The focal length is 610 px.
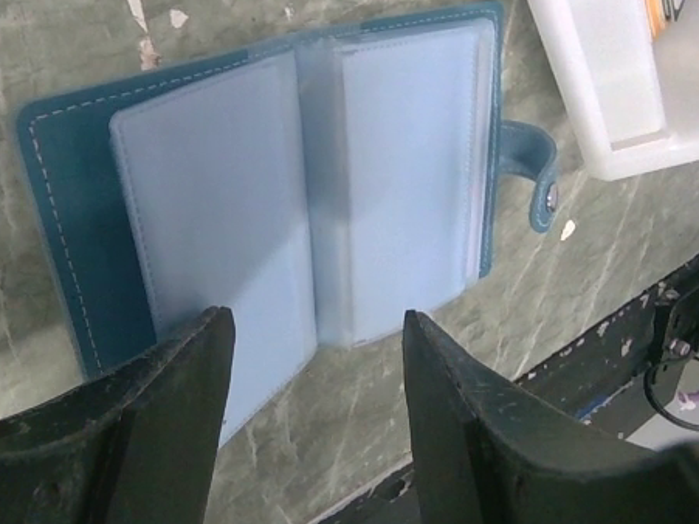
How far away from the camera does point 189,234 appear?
155 mm

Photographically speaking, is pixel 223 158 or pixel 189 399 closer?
pixel 189 399

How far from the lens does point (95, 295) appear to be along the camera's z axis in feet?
0.51

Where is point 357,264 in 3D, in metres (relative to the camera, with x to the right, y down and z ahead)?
(0.002, 0.001, 0.189)

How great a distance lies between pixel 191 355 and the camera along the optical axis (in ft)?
0.36

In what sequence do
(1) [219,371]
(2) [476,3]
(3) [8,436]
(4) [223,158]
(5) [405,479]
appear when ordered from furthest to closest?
1. (5) [405,479]
2. (2) [476,3]
3. (4) [223,158]
4. (1) [219,371]
5. (3) [8,436]

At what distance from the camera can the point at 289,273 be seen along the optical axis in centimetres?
18.3

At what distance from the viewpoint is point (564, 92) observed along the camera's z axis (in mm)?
198

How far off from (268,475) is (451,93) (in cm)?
14.8

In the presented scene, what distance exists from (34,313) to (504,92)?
0.17 metres

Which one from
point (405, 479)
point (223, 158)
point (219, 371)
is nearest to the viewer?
point (219, 371)

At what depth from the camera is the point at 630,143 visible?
0.21 m

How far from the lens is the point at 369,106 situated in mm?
168

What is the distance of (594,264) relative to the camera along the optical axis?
0.31m

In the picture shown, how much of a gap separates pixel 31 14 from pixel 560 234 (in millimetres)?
229

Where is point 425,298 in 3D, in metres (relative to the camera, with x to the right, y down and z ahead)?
(0.027, 0.013, 0.214)

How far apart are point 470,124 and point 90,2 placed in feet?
0.39

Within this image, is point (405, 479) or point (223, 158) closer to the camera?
point (223, 158)

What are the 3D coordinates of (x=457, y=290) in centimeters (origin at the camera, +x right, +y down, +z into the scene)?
(4.0, 1.1, 22.5)

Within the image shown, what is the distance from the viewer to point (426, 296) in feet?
0.70

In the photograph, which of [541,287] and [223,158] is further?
[541,287]

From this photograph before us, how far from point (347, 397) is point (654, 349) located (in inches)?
9.83

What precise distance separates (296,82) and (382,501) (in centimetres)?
19.2
